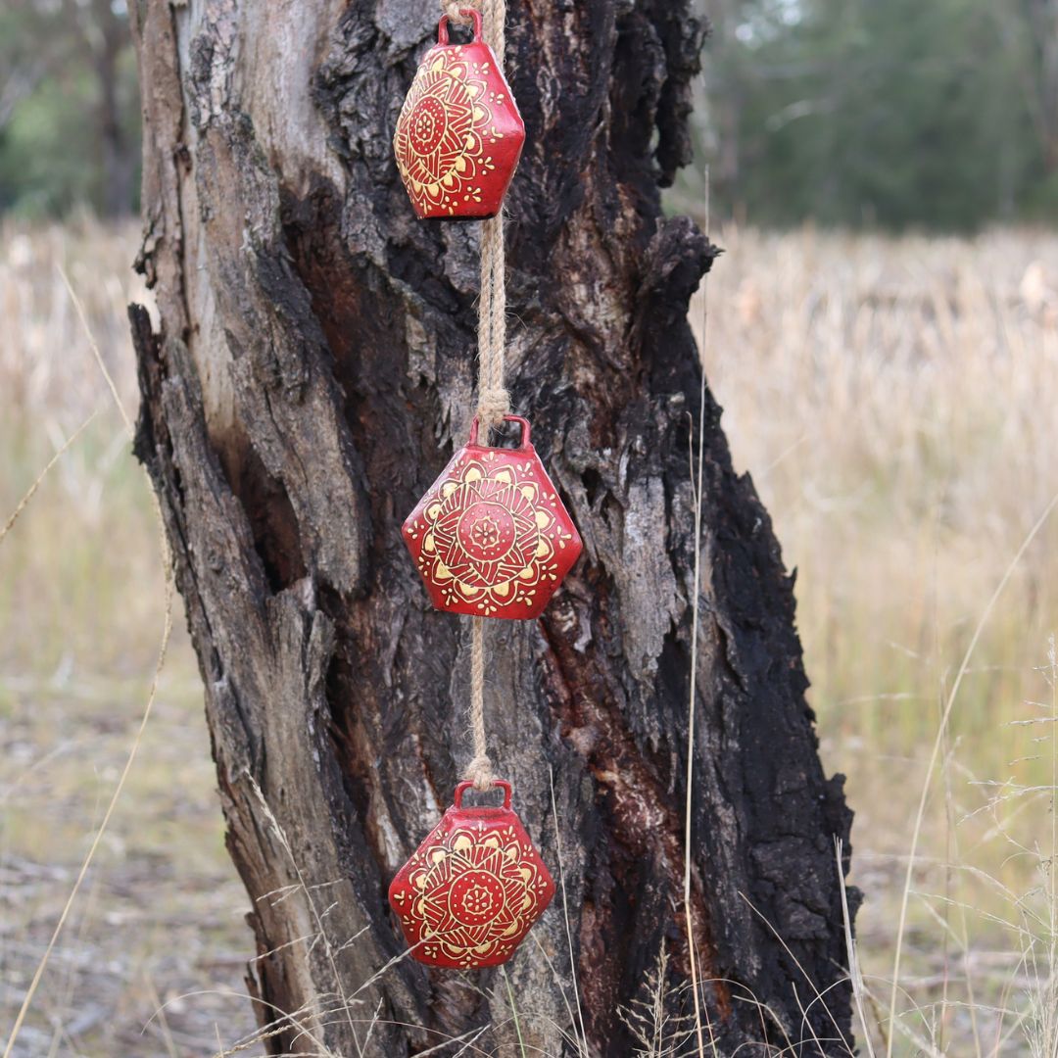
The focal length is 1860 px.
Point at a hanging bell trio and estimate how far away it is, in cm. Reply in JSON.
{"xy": [478, 527], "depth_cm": 95.0}
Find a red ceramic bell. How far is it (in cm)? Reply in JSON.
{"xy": [459, 131], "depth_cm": 93.0}
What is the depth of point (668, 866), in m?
1.092
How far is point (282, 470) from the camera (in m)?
1.083
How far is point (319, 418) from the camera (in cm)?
106.7
